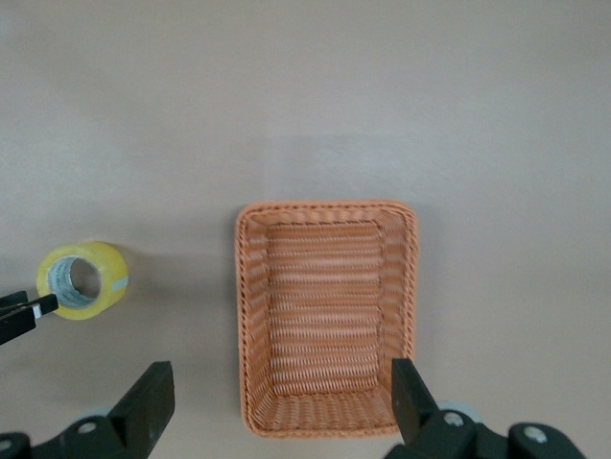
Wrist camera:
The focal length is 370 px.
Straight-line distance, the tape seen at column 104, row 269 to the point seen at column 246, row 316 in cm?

21.3

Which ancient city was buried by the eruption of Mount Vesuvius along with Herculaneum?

Pompeii

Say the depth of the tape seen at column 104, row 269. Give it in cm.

52.1

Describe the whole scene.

An empty, rectangular woven basket in an orange-brown colour sits on a plain pale surface. To its left is a roll of yellow tape, with a black gripper-like part next to it at the left edge. Two more black gripper parts reach in from the bottom of the picture.

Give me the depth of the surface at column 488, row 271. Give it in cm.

56.0

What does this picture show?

It shows an empty woven basket and a roll of yellow tape on a pale surface, with black gripper parts at the edges.

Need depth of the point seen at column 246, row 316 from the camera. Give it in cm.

51.4

